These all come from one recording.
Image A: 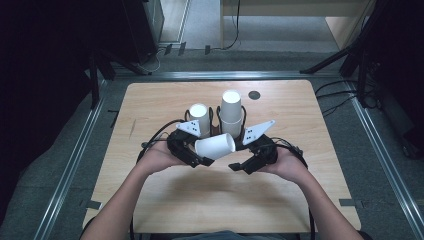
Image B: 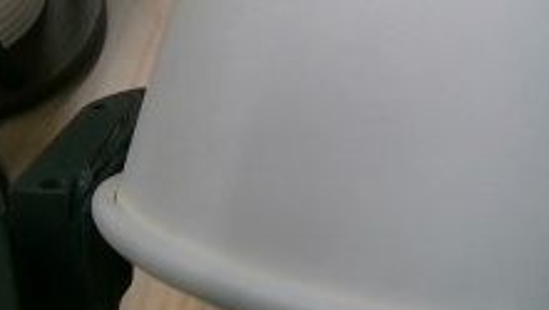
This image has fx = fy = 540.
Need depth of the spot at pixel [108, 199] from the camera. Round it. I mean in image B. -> 7 cm.
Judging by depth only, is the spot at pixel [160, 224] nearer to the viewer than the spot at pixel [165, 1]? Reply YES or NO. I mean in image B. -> YES.
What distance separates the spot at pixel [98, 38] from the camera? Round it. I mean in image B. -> 22 cm.
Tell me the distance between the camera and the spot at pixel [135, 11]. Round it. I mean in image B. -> 23 cm.
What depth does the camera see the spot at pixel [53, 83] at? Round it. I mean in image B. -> 20 cm.
